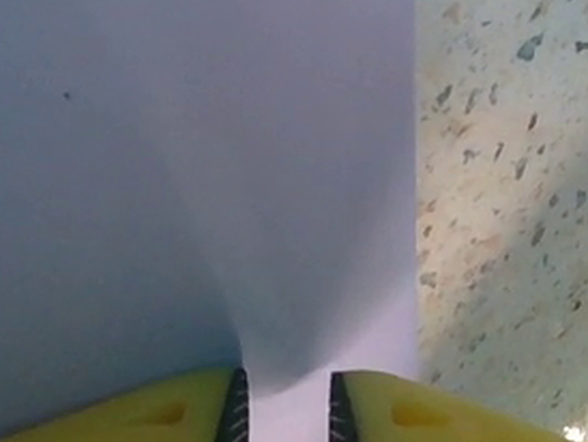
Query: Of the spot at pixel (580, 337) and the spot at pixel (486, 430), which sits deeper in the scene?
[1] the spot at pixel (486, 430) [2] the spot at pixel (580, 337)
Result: [2] the spot at pixel (580, 337)
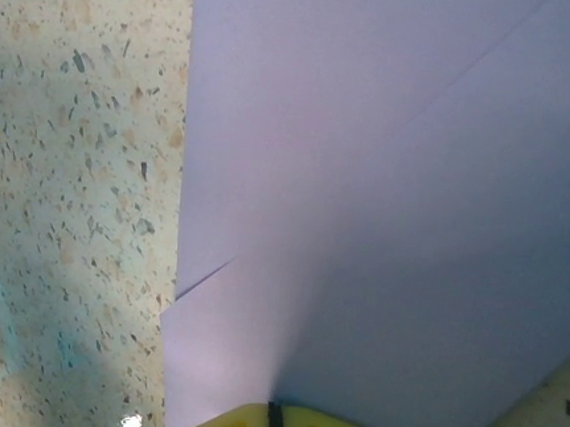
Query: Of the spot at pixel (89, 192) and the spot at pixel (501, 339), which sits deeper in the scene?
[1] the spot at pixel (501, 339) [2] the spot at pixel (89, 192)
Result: [2] the spot at pixel (89, 192)
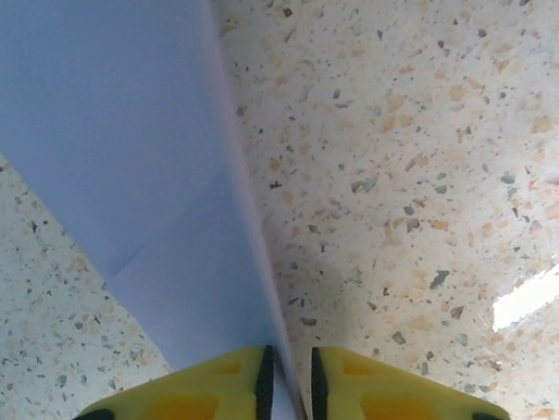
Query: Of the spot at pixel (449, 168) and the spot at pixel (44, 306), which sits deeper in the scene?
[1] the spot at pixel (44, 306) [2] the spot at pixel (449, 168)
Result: [1] the spot at pixel (44, 306)
